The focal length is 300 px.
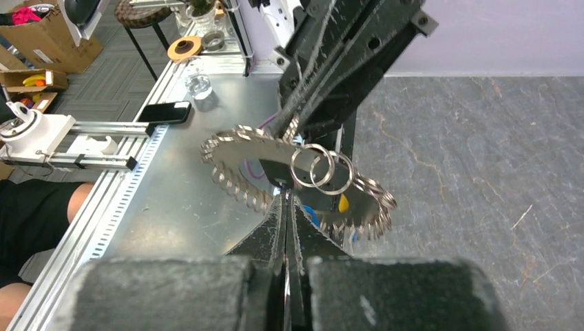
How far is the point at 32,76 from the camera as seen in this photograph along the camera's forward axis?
7.682 ft

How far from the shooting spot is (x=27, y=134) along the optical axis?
762 millimetres

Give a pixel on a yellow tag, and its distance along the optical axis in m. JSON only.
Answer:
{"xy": [342, 203], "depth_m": 0.168}

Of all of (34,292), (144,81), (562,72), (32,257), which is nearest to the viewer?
(34,292)

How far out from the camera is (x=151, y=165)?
0.742 meters

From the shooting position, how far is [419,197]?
0.584m

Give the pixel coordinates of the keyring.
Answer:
(294, 166)

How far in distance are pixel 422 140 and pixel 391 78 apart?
20.9cm

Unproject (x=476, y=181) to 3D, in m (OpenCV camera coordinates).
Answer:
(0.367, 0.029, 0.582)

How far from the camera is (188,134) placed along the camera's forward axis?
0.781 metres

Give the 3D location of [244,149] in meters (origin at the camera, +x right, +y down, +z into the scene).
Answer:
(-0.027, -0.009, 0.173)

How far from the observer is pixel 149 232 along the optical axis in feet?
2.094

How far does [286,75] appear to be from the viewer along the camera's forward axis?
0.218m

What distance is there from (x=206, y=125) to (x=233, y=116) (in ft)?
0.246

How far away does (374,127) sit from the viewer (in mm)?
697

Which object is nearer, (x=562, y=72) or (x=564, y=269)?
(x=564, y=269)

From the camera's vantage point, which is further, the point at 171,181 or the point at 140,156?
the point at 140,156

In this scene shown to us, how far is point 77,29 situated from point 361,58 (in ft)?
1.864

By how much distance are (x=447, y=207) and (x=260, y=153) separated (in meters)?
0.512
